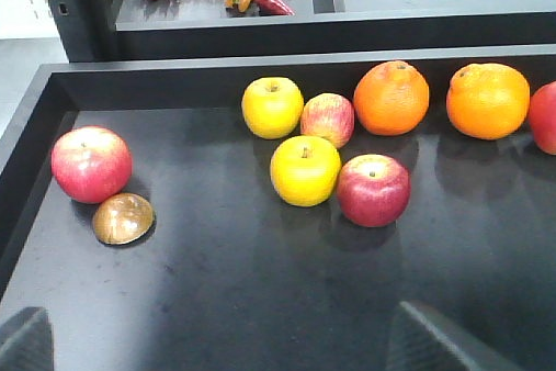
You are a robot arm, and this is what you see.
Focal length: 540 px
Q: Grasp planning: width of the dark red apple located at (x=90, y=157)? I need it in cm.
A: The dark red apple located at (x=90, y=157): about 9.1 centimetres.
Q: Depth estimate for the dark red apple located at (x=90, y=157), please. I need it in cm.
A: Its depth is about 62.0 centimetres.
